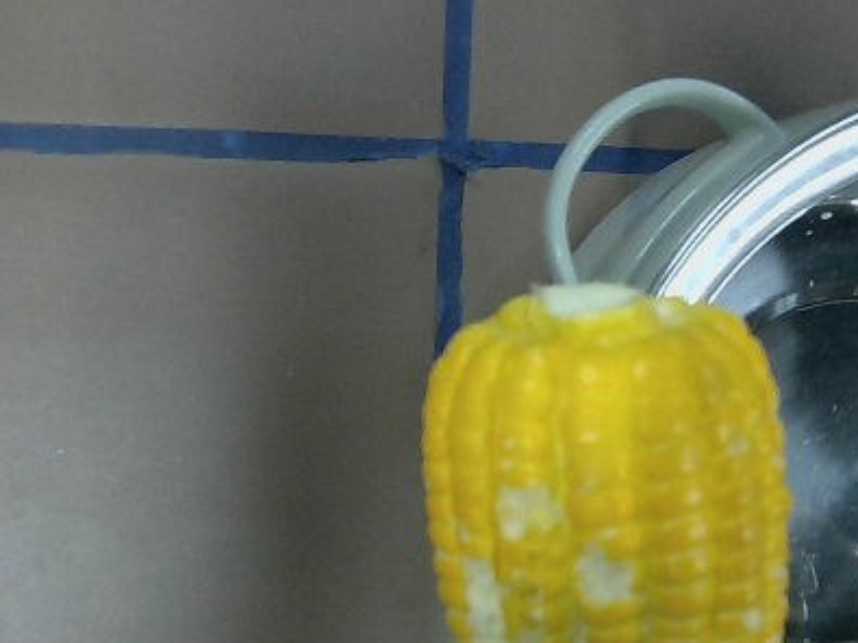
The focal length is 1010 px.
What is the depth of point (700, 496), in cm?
11.7
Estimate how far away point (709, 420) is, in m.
0.118
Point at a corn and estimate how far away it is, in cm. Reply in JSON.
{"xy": [604, 459], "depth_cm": 11.5}
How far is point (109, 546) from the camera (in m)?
0.359
